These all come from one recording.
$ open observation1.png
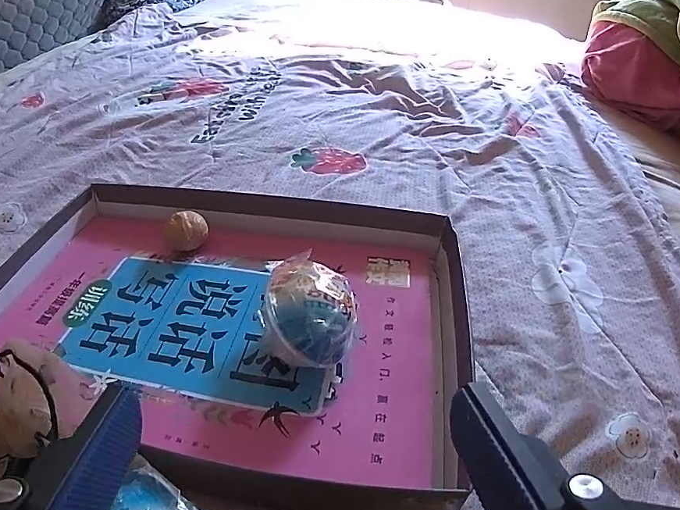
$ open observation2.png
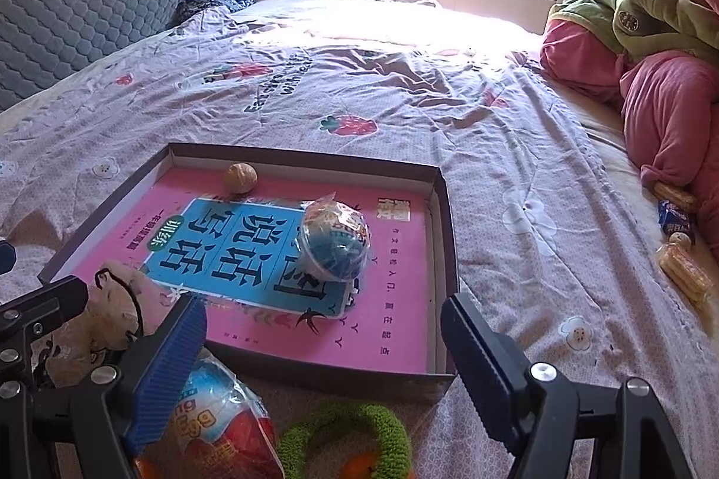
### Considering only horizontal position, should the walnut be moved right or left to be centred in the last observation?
Right.

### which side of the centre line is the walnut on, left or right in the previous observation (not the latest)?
Left.

